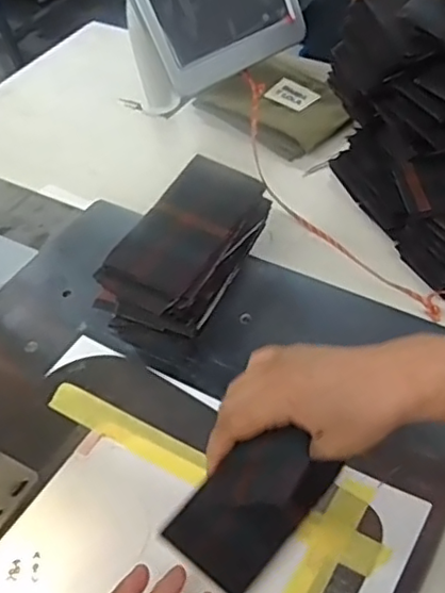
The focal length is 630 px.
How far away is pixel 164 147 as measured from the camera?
779mm

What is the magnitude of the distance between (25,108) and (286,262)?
0.441 m

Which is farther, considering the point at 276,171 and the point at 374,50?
the point at 276,171

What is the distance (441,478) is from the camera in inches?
16.97

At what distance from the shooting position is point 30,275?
646mm

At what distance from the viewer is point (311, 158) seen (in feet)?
2.314

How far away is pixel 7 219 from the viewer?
2.315ft

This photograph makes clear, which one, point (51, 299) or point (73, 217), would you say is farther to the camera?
point (73, 217)

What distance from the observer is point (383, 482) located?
436 mm

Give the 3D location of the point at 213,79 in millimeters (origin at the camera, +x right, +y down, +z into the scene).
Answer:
(-5, -195, 592)

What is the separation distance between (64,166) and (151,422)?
387mm

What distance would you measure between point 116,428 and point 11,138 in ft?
1.487

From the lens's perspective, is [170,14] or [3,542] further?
[170,14]

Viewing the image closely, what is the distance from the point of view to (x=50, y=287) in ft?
2.057

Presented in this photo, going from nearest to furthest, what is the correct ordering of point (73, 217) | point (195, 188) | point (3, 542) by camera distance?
point (3, 542) < point (195, 188) < point (73, 217)

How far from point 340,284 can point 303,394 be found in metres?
0.241

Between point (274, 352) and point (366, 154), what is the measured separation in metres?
0.318

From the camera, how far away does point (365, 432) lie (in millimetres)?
372

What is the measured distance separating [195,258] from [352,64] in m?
0.240

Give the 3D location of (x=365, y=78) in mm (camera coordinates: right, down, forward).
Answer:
(133, -200, 580)

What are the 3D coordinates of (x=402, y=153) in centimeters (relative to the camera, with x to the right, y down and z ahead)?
(17.3, -13.6, 59.3)

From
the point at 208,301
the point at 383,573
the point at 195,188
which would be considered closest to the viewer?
the point at 383,573

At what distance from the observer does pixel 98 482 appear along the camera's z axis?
478mm
